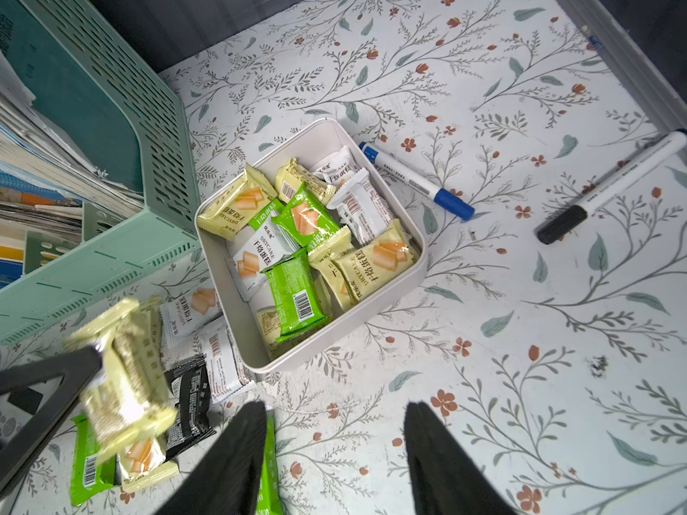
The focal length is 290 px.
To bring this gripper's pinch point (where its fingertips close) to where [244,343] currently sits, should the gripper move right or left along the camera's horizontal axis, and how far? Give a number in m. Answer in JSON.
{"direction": "left", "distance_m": 0.090}

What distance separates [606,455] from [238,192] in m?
0.370

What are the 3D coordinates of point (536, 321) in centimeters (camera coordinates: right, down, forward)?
(16.4, 5.1, 25.0)

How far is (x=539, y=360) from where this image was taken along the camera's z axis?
9.49 inches

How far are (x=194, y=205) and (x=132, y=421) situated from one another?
0.260 m

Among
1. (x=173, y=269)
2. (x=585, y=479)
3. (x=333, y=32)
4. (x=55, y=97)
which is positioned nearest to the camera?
(x=585, y=479)

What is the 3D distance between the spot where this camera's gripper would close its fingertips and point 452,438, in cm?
3.6

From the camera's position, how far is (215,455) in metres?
0.070

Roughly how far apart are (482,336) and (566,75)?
0.905 feet

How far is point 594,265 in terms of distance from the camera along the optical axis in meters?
0.251

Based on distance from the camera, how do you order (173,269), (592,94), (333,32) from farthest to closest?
(333,32) > (173,269) > (592,94)

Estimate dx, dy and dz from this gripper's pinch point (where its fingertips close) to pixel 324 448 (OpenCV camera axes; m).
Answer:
(-0.016, 0.111, 0.165)

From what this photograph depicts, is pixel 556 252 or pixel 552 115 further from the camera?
pixel 552 115

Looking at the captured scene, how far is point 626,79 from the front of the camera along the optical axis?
0.294 m

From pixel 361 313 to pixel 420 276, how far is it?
61 millimetres

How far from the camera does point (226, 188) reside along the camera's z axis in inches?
12.13

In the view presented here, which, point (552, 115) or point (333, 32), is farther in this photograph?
point (333, 32)

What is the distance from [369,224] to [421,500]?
8.70 inches

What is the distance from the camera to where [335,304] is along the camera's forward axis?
28.5 centimetres

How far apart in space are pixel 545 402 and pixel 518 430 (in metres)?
0.030

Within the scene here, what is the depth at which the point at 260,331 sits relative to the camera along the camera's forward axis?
308 mm

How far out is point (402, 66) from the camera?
14.58 inches

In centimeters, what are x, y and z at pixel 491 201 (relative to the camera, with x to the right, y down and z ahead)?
(14.7, -5.3, 29.0)

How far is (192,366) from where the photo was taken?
1.026 feet

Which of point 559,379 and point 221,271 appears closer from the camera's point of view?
point 559,379

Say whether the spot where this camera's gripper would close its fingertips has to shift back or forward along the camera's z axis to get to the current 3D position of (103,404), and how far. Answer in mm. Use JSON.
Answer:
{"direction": "forward", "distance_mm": 86}

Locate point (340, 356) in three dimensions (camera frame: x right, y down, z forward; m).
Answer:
(-0.003, 0.089, 0.283)
